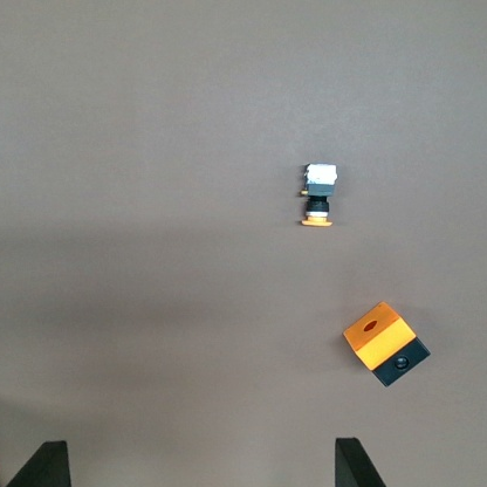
From the wrist camera, does the block located at 384,342 show up left or right of the gripper?
right
How far in the gripper's pointing direction does the block located at 384,342 lie beyond the fingertips?
39.1 cm
